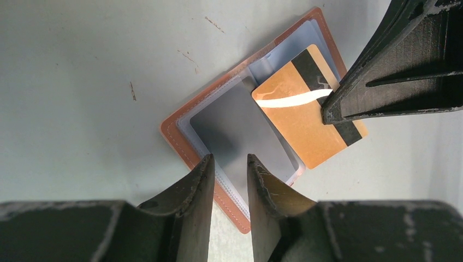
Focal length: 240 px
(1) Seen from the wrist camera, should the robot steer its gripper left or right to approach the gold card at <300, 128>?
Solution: Right
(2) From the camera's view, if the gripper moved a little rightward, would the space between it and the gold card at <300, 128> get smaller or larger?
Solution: Smaller
